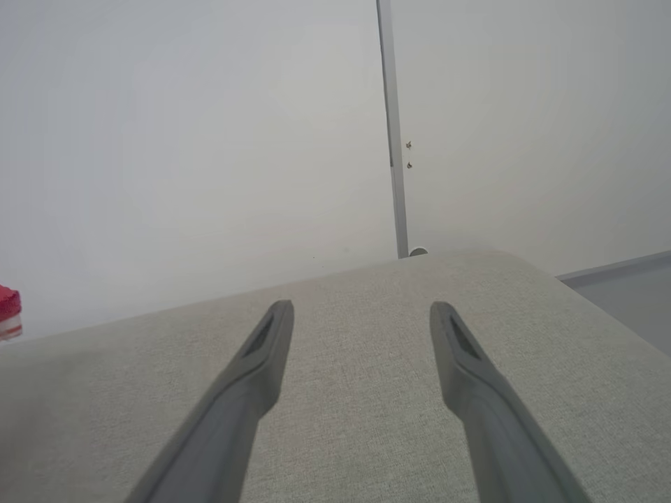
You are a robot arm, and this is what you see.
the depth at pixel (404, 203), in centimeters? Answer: I'd say 70.1 centimetres.
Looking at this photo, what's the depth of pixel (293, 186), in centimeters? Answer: That's 60.1 centimetres.
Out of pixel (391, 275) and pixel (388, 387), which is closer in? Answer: Looks like pixel (388, 387).
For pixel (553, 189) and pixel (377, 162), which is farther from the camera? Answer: Pixel (553, 189) is more distant.
